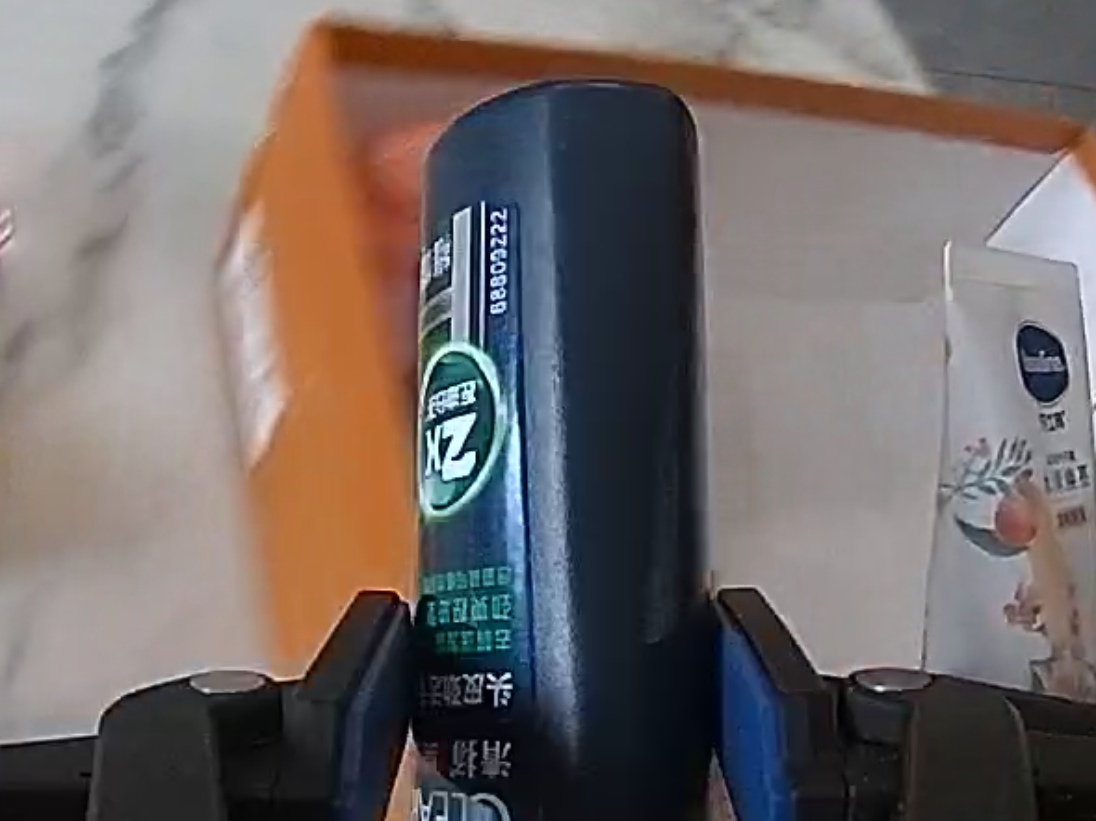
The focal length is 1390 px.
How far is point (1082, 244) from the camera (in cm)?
46.0
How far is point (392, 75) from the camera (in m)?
0.349
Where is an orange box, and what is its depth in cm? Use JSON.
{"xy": [820, 450], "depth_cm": 47.0}
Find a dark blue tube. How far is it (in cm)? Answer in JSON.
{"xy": [561, 710], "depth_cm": 12.3}
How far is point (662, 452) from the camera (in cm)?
13.0
